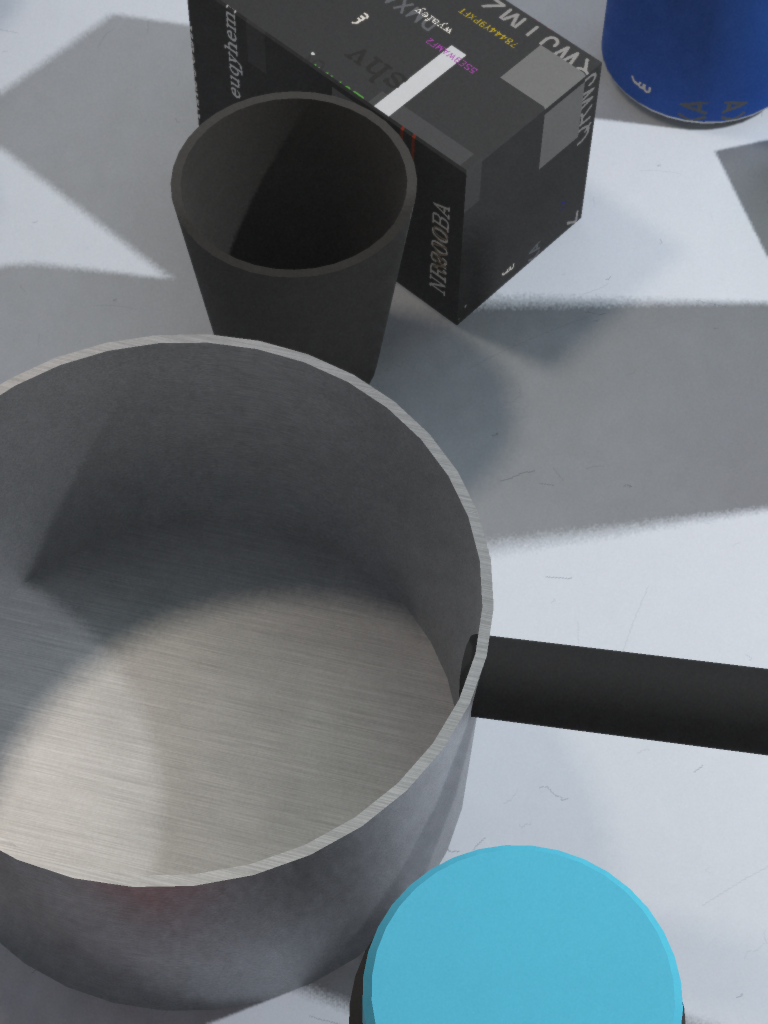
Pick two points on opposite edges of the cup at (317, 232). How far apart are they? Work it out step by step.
Real span ≈ 7.2 cm
Edge pixels: (172, 198), (402, 252)
Span in the image = √((402 − 172)² + (252 − 198)²) = 236 px
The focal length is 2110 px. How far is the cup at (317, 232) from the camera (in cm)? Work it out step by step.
Depth = focal length × real span ÷ span in the image = 2110 × 7.2 ÷ 236 = 64.4 cm
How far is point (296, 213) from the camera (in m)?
0.70
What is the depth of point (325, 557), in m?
0.67
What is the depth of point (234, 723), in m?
0.64
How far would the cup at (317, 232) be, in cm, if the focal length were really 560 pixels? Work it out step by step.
Depth = focal length × real span ÷ span in the image = 560 × 7.2 ÷ 236 = 17.1 cm
